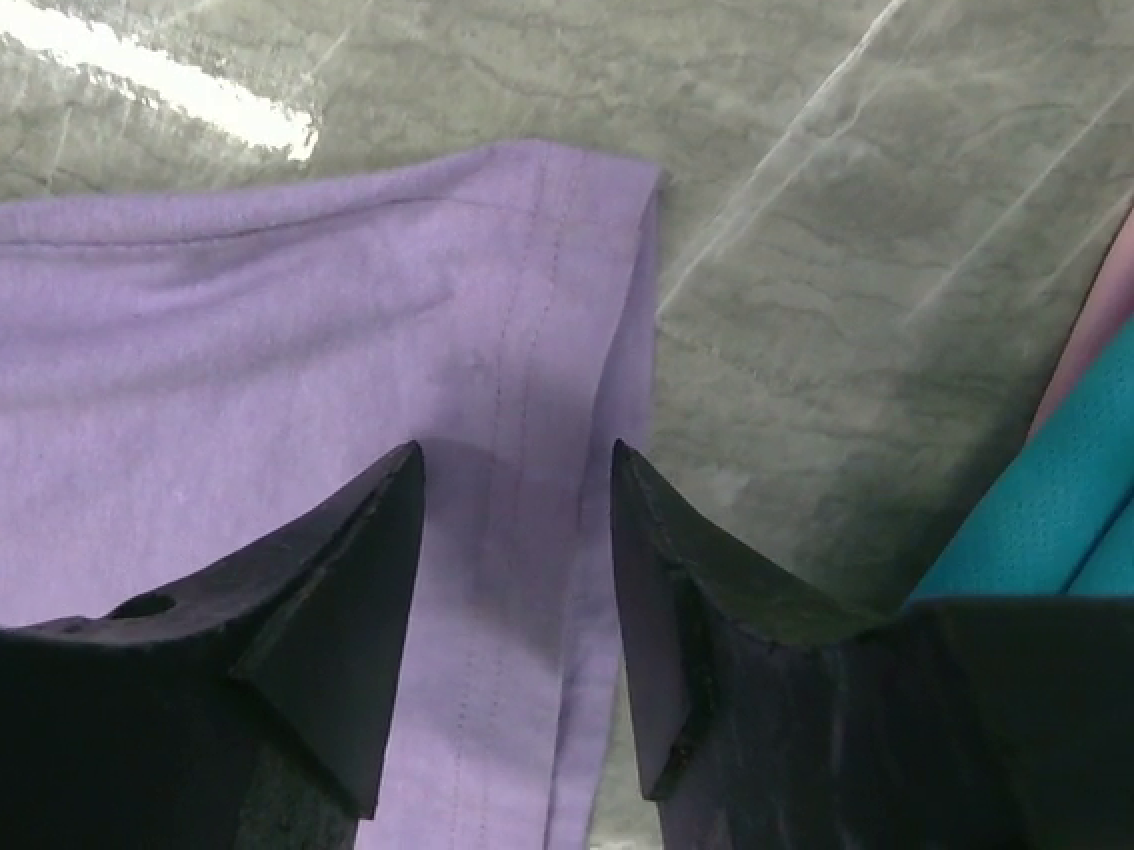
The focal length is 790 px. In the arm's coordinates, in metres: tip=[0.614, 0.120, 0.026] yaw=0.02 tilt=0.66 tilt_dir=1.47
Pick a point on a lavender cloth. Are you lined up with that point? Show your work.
Lavender cloth: at (133, 381)
Going straight down, the gripper lands at: (512, 458)
Offset right in the picture ≈ -0.071 m
Offset up in the picture ≈ 0.016 m
Picture right, in the arm's axes = (cos(yaw), sin(yaw)) = (cos(0.02), sin(0.02)) = (1.000, 0.020)
Picture up, in the arm's axes = (-sin(yaw), cos(yaw)) = (-0.020, 1.000)
Move = offset right × picture right + offset up × picture up = -0.071 × (1.000, 0.020) + 0.016 × (-0.020, 1.000) = (-0.071, 0.015) m
Goal = tip + move = (0.614, 0.120) + (-0.071, 0.015) = (0.543, 0.135) m
Distance to move = √((-0.071)² + 0.015²) = 0.073 m
Lined up (within 0.02 m)? 0.073 ≥ 0.02, so no
